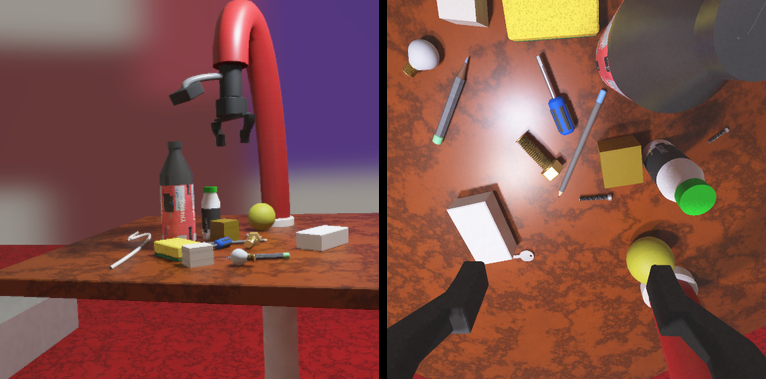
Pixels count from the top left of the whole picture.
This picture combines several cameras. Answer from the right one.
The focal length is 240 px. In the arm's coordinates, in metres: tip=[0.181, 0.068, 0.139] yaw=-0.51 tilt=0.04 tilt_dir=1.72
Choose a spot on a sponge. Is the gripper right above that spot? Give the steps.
Sponge: pixel (551, 19)
Where the gripper would land: (575, 151)
Gap right in the image ≈ -0.025 m
Gap up in the image ≈ 0.134 m
Image right, in the arm's axes = (cos(yaw), sin(yaw)) = (cos(-0.51), sin(-0.51)) = (0.873, -0.488)
Image up, in the arm's axes = (-sin(yaw), cos(yaw)) = (0.488, 0.873)
Move = gap right × image right + gap up × image up = -0.025 × (0.873, -0.488) + 0.134 × (0.488, 0.873) = (0.044, 0.129) m
Target = tip + move = (0.181, 0.068) + (0.044, 0.129) = (0.225, 0.197) m
Length of the move = √(0.044² + 0.129²) = 0.136 m
Lined up (within 0.02 m)? 0.136 ≥ 0.02, so no
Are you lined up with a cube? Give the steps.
Cube: pixel (620, 161)
Where the gripper would land: (575, 151)
Gap right in the image ≈ 0.051 m
Gap up in the image ≈ 0.003 m
Image right, in the arm's axes = (cos(yaw), sin(yaw)) = (cos(-0.51), sin(-0.51)) = (0.873, -0.488)
Image up, in the arm's axes = (-sin(yaw), cos(yaw)) = (0.488, 0.873)
Move = gap right × image right + gap up × image up = 0.051 × (0.873, -0.488) + 0.003 × (0.488, 0.873) = (0.046, -0.022) m
Target = tip + move = (0.181, 0.068) + (0.046, -0.022) = (0.227, 0.046) m
Length of the move = √(0.046² + (-0.022)²) = 0.051 m
Lined up (within 0.02 m)? 0.051 ≥ 0.02, so no
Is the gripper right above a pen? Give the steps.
Pen: pixel (583, 140)
Where the gripper would land: (575, 151)
Gap right in the image ≈ 0.009 m
Gap up in the image ≈ 0.015 m
Image right, in the arm's axes = (cos(yaw), sin(yaw)) = (cos(-0.51), sin(-0.51)) = (0.873, -0.488)
Image up, in the arm's axes = (-sin(yaw), cos(yaw)) = (0.488, 0.873)
Move = gap right × image right + gap up × image up = 0.009 × (0.873, -0.488) + 0.015 × (0.488, 0.873) = (0.015, 0.009) m
Target = tip + move = (0.181, 0.068) + (0.015, 0.009) = (0.196, 0.077) m
Length of the move = √(0.015² + 0.009²) = 0.017 m
Lined up (within 0.02 m)? 0.017 < 0.02, so yes
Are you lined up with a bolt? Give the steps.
Bolt: pixel (541, 158)
Where the gripper would land: (575, 151)
Gap right in the image ≈ -0.041 m
Gap up in the image ≈ -0.006 m
Image right, in the arm's axes = (cos(yaw), sin(yaw)) = (cos(-0.51), sin(-0.51)) = (0.873, -0.488)
Image up, in the arm's axes = (-sin(yaw), cos(yaw)) = (0.488, 0.873)
Move = gap right × image right + gap up × image up = -0.041 × (0.873, -0.488) + (-0.006) × (0.488, 0.873) = (-0.039, 0.015) m
Target = tip + move = (0.181, 0.068) + (-0.039, 0.015) = (0.142, 0.083) m
Length of the move = √((-0.039)² + 0.015²) = 0.042 m
Lined up (within 0.02 m)? 0.042 ≥ 0.02, so no
